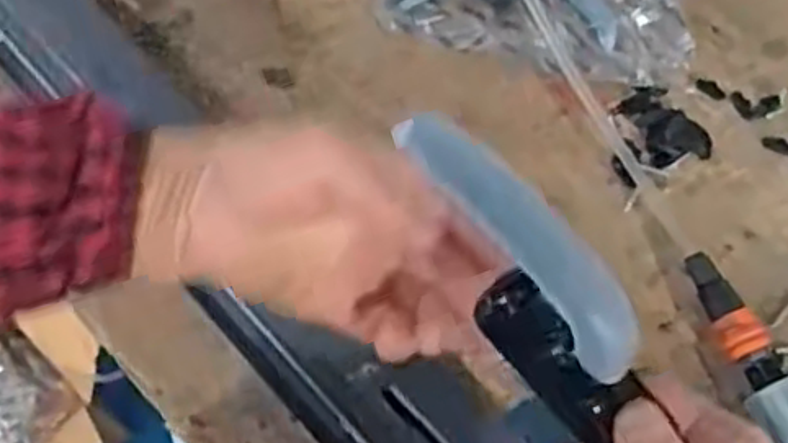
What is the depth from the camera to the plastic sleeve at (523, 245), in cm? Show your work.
Edges: (418, 113), (634, 367)
Real size across the line of sight ≈ 11.7 cm
Apparent size = √((634 - 418)² + (367 - 113)²) = 333 px
Focal length ≈ 950 px
Distance = focal length · real size / apparent size = 950 · 11.7 / 333 = 33.4 cm
